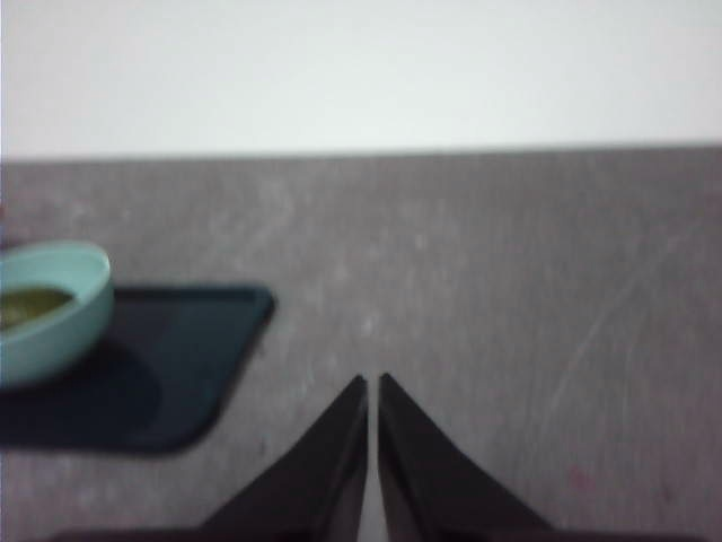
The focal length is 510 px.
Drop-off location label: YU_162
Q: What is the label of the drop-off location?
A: YU_162
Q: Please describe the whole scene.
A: A pale teal bowl with something greenish-brown inside sits on a dark, flat, round-cornered object at the left of a mottled grey-brown surface. The rest of the surface is mostly bare, with a plain pale background behind it. Dark gripper fingers reach in at the bottom edge, and the picture is a little blurry.
Q: Depth to the tray near (170, 361), please. Use m.
A: 0.331 meters
Q: Which is at a greater distance from the camera, the point near (28, 305) or the point at (208, 171)?
A: The point at (208, 171)
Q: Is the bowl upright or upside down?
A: It's upright.
Q: distance camera the bowl near (51, 323)
Use m.
A: 0.286 meters
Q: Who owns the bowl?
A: The photo can't show that.
Q: How distant is the point at (95, 134) from the point near (28, 305) (m)?
A: 0.518 meters
